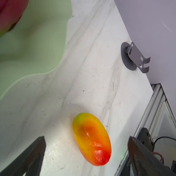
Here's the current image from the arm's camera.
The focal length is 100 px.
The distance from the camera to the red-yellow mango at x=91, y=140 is 0.136 m.
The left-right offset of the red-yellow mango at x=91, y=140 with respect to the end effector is 0.005 m to the right.
